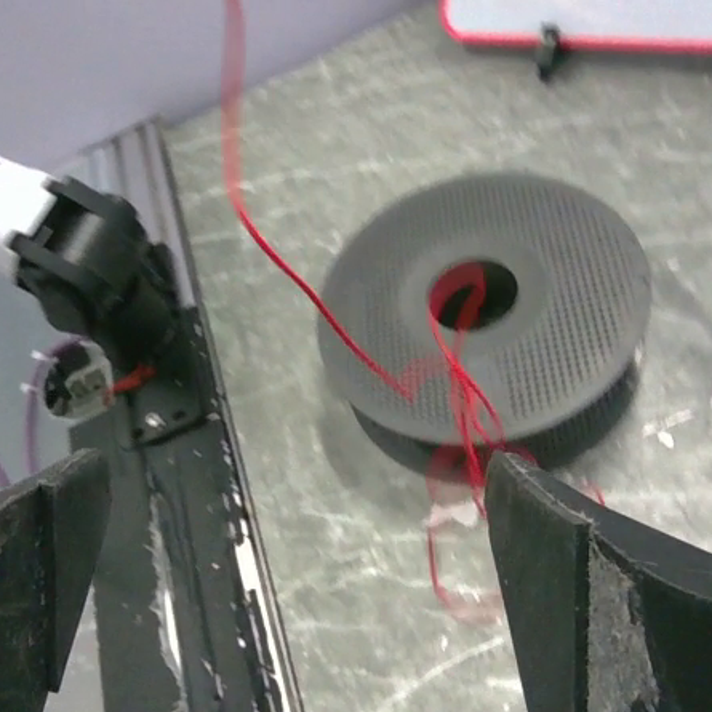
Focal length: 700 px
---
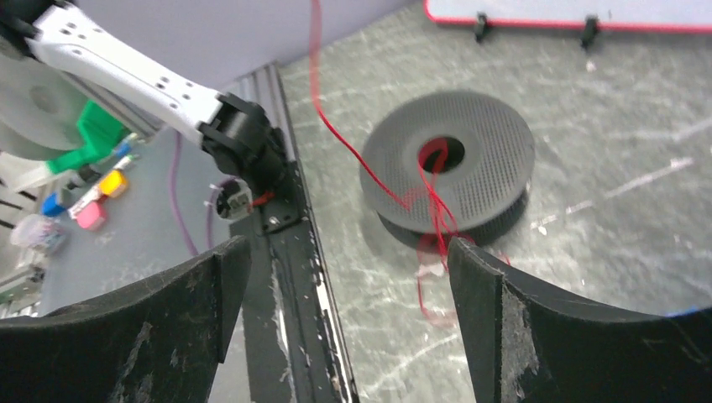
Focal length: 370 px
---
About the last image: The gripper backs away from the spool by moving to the left.
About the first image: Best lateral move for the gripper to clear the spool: left.
